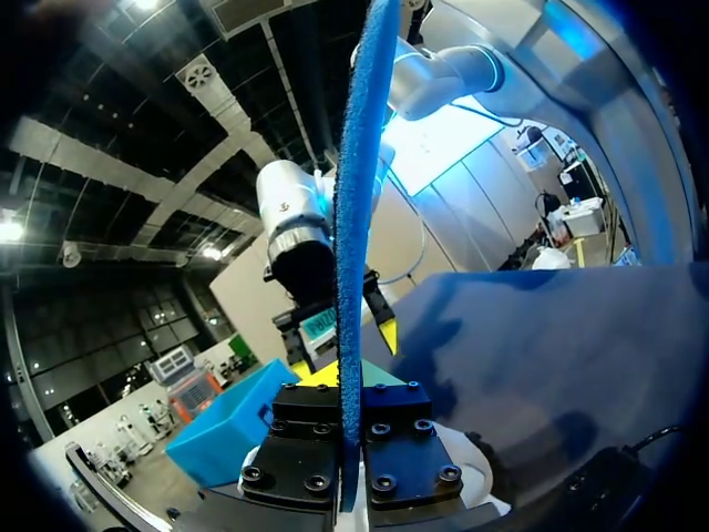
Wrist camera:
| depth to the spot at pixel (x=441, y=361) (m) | 0.4 |
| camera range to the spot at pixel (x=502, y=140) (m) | 2.1 |
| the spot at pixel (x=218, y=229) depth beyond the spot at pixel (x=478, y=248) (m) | 5.2 |
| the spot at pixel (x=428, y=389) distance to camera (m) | 0.3 |
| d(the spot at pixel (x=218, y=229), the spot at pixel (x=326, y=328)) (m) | 7.5 |
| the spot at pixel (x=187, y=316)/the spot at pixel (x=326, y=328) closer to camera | spot at pixel (x=326, y=328) |
